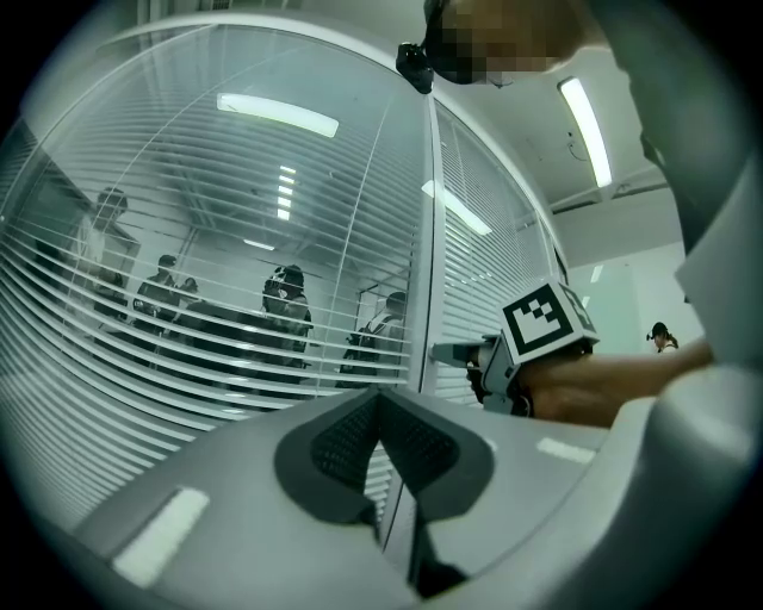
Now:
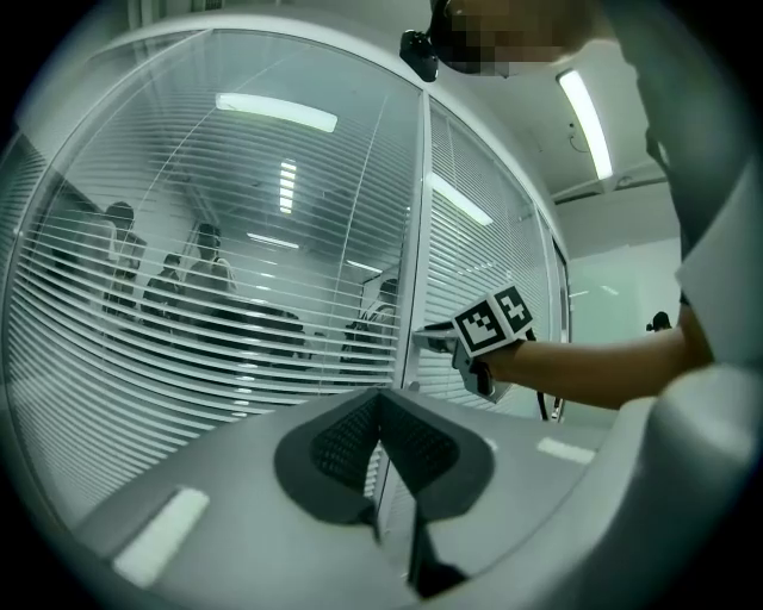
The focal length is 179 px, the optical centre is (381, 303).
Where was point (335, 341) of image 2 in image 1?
[335, 363]
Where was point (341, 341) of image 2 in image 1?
[343, 363]
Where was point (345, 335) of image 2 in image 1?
[348, 355]
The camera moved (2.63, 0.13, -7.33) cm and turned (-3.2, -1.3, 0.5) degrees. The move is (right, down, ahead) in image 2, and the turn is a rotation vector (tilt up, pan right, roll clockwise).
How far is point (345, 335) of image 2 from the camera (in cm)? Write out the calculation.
Match in image 1: (348, 355)
Lens distortion: small
With the camera's turn undone = (348, 355) rotated by (3.2, 1.3, -0.5) degrees = (353, 344)
Shift in y = 344 − 335 = 9 px, too small to triangulate
Estimated depth ≈ 33.2 cm
